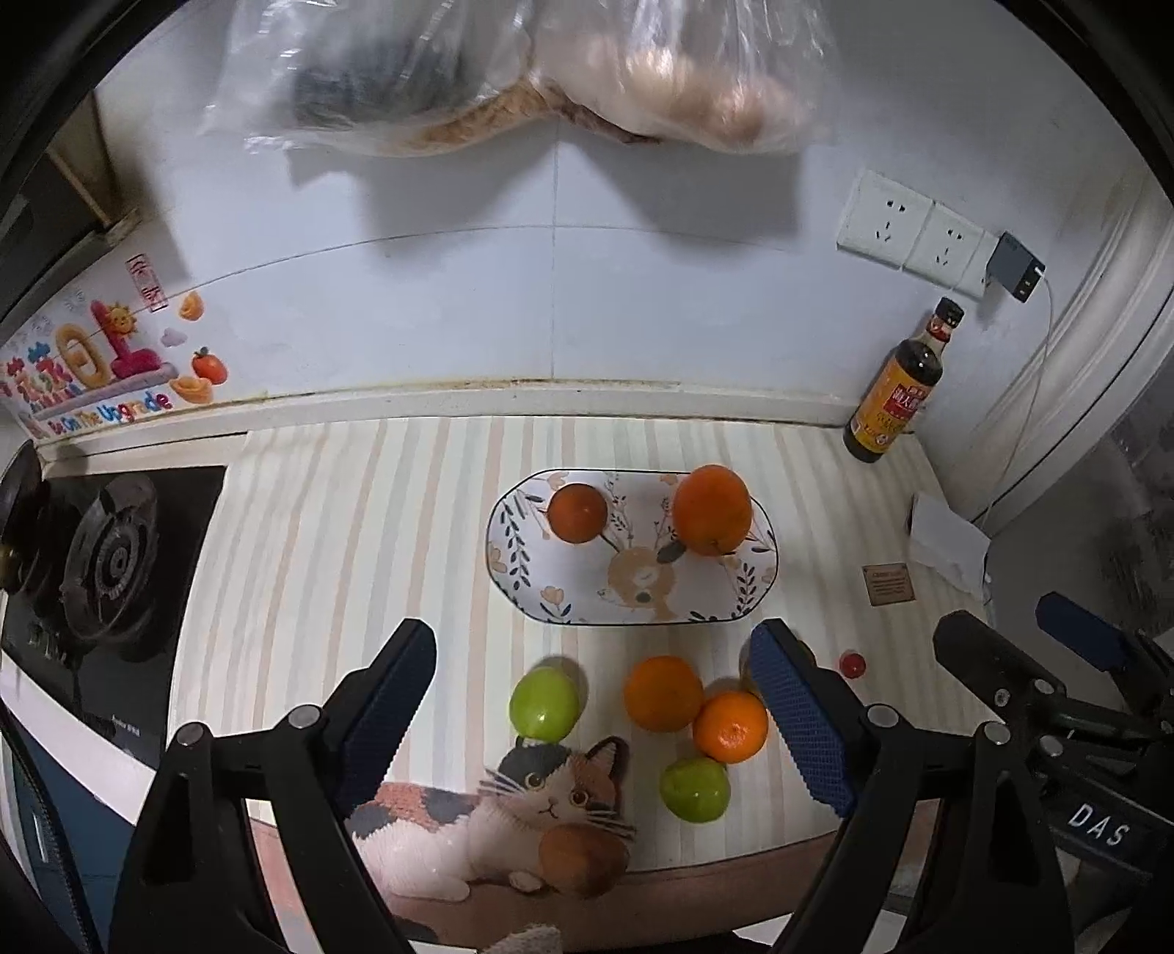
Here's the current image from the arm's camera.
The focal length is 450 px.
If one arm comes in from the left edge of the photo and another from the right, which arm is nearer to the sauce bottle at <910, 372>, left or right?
Right

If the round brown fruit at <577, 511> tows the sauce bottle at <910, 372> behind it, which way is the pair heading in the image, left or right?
Left

